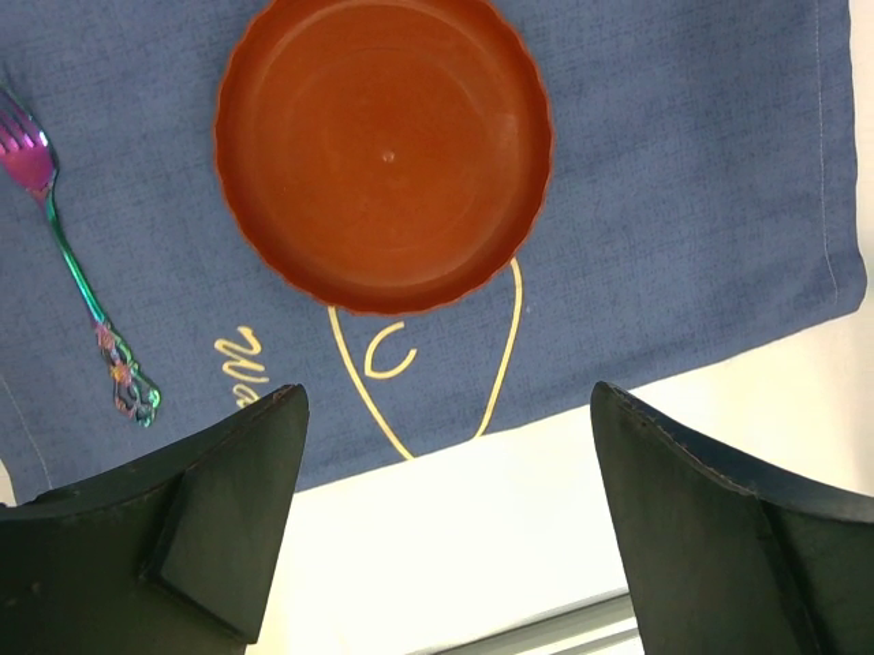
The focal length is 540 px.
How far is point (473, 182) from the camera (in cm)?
30.0
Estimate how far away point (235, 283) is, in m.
0.30
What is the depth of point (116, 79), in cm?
26.6
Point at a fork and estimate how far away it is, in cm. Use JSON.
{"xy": [29, 160], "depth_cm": 27.0}
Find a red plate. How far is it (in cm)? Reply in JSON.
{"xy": [384, 128], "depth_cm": 28.8}
